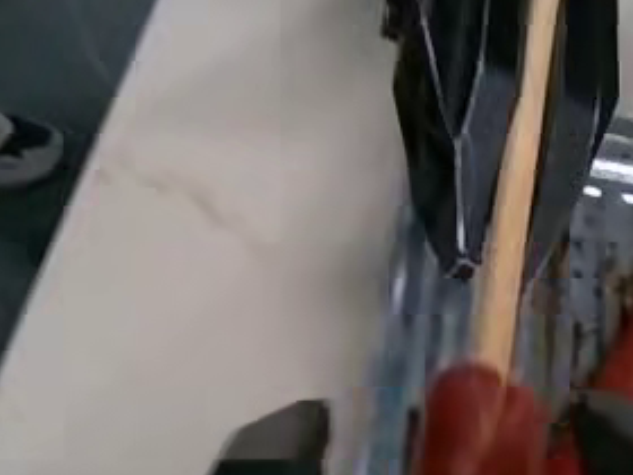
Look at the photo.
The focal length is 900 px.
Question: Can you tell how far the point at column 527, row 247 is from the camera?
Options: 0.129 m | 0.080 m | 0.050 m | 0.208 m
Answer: 0.129 m

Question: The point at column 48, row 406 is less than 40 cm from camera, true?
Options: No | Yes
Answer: Yes

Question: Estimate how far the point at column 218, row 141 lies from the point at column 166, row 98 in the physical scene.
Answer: 0.021 m

